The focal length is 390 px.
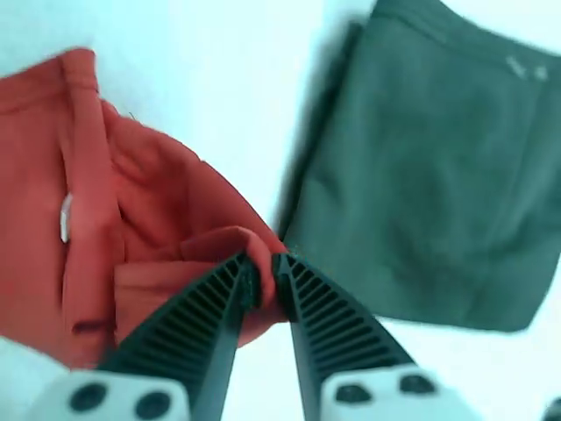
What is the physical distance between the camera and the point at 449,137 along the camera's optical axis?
23.6 cm

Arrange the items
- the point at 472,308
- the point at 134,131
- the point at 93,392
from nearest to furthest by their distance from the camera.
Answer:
the point at 93,392, the point at 134,131, the point at 472,308

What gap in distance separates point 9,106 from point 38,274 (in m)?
0.09

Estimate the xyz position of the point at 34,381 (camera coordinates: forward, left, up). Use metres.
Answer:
(0.249, 0.160, -0.108)

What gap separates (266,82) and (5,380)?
246mm

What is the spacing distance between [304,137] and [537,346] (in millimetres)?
223

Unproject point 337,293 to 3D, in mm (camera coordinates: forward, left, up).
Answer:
(112, -14, -23)

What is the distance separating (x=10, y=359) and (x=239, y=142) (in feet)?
0.64

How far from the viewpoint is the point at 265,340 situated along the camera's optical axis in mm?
259

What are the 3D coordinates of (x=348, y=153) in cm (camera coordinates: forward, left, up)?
(22.4, -3.4, 3.3)

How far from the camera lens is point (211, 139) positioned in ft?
0.76

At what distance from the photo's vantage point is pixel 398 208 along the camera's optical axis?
0.771 feet

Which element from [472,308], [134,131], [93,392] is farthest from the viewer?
[472,308]

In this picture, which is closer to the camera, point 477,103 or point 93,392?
point 93,392

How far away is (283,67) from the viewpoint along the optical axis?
227 millimetres

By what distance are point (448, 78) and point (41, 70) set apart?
0.718 feet

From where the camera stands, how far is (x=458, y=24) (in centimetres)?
22.7

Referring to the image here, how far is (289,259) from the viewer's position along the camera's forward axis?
0.13m

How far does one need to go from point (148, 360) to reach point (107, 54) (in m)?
0.19

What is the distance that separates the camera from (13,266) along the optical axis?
19.9 centimetres

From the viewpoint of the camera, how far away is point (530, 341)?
0.915ft

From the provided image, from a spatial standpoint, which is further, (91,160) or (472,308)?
(472,308)
